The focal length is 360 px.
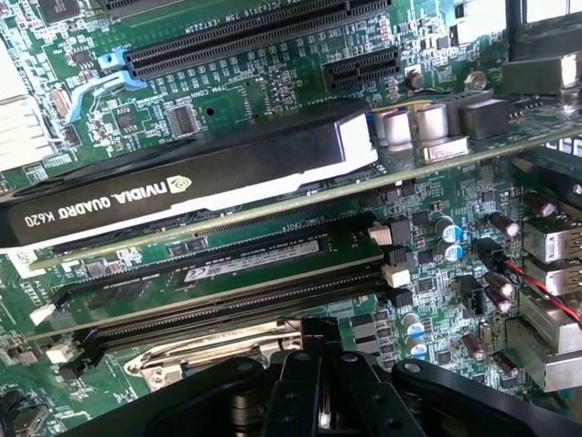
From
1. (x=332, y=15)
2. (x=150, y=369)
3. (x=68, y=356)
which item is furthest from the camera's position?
(x=150, y=369)

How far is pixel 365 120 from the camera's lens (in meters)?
0.075

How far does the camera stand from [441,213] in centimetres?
15.3

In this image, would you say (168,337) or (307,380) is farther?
(168,337)

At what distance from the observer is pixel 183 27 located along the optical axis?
4.91 inches

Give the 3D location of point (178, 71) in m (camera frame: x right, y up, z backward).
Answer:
(-0.041, 0.053, -0.130)

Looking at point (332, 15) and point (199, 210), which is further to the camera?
point (332, 15)

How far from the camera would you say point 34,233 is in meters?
0.076

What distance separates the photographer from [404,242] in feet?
0.516

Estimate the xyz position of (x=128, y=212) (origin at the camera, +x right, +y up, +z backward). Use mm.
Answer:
(-34, 1, -75)

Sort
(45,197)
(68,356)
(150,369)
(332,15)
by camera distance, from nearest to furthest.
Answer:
(45,197)
(332,15)
(68,356)
(150,369)

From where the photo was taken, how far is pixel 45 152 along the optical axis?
5.11 inches

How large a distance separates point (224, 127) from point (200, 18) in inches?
1.47

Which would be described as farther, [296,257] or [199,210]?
[296,257]

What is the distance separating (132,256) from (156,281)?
2.1cm

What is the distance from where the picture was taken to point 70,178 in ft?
0.292

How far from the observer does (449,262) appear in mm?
162

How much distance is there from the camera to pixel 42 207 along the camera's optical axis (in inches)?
2.93

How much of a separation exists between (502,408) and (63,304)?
15.8 centimetres

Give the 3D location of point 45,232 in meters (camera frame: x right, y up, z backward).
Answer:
(-0.052, -0.003, -0.076)

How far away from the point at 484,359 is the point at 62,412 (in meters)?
0.224

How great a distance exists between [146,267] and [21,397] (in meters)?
0.108

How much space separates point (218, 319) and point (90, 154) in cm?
8.8
